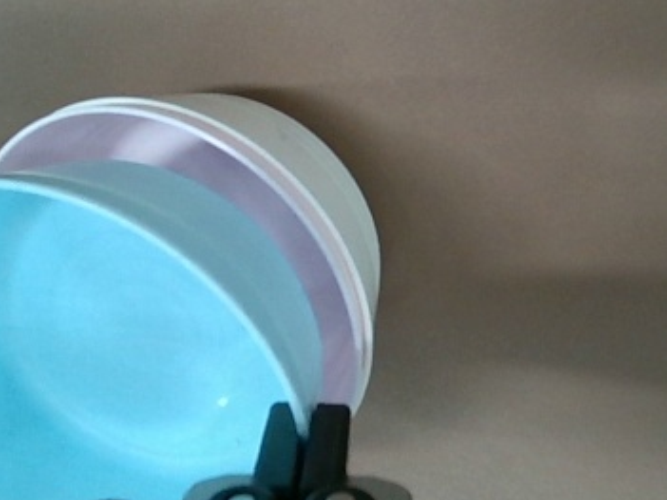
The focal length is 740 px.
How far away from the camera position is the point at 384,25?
0.198 m

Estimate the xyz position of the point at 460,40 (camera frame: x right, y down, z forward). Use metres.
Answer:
(0.034, -0.056, 0.193)

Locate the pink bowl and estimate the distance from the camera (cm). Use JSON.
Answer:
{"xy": [320, 278], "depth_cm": 18.3}

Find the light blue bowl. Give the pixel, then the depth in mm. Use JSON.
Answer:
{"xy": [35, 352], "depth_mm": 202}

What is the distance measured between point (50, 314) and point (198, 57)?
8.6cm

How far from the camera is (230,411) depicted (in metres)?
0.202

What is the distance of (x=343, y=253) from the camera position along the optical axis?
0.186m

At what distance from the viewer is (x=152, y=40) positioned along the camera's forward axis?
0.737 feet

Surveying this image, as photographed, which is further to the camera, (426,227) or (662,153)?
(426,227)

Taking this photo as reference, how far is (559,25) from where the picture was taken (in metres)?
0.182

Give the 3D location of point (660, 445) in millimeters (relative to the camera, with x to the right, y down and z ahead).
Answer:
(100, 60, 226)

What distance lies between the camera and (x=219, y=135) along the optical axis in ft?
0.601

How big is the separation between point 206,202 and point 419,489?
155 millimetres

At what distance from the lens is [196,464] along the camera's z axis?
0.674 feet

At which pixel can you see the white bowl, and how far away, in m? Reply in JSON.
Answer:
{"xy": [304, 156], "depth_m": 0.201}

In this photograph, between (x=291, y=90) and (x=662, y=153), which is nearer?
(x=662, y=153)

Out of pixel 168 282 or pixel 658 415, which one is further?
pixel 658 415

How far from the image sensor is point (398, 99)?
0.206 m

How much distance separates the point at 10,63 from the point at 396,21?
13.6 cm

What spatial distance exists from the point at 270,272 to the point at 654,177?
10.7 centimetres
